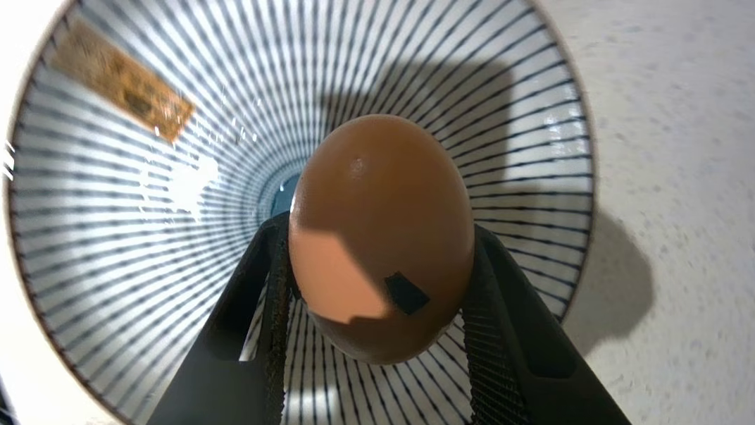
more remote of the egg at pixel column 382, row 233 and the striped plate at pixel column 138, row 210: striped plate
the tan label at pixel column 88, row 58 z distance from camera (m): 0.124
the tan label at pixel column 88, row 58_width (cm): 1.4
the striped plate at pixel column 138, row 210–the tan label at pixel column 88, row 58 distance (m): 0.045
